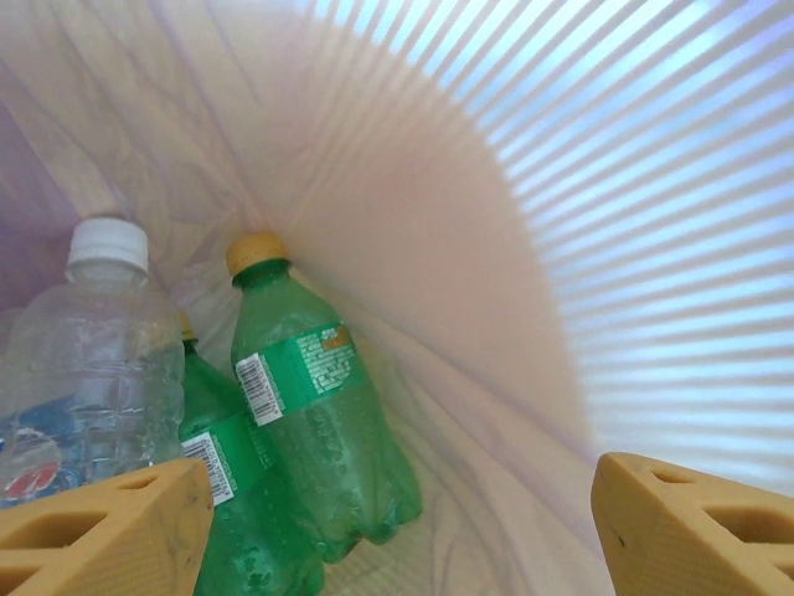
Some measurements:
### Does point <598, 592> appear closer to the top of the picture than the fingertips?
no

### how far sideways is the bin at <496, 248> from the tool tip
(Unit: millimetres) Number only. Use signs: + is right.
31

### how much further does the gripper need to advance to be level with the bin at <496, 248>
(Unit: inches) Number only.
3.1

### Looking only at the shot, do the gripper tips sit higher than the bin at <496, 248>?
no

